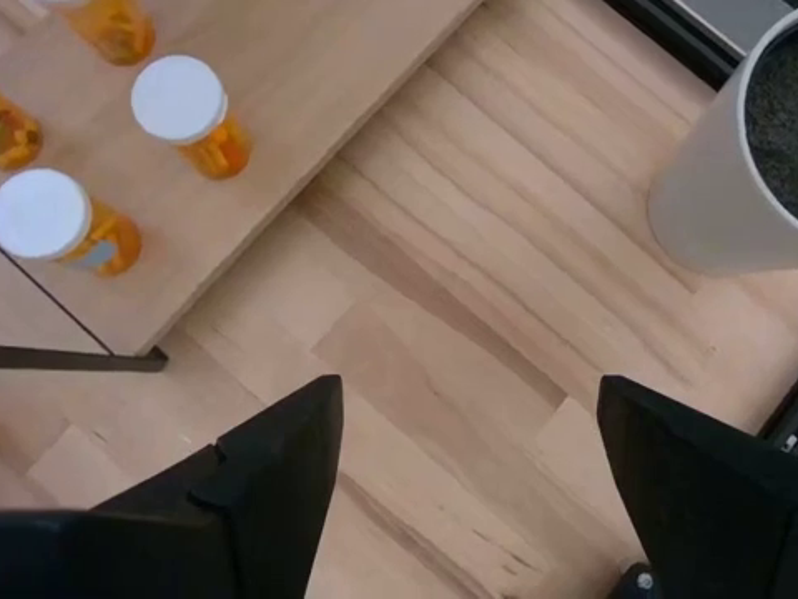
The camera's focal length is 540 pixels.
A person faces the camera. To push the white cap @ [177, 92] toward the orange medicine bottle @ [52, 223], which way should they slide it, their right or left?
right
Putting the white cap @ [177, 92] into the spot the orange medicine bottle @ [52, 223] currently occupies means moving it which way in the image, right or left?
left
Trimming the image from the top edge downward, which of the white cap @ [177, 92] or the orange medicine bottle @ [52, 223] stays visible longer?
the orange medicine bottle
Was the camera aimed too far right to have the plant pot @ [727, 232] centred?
no
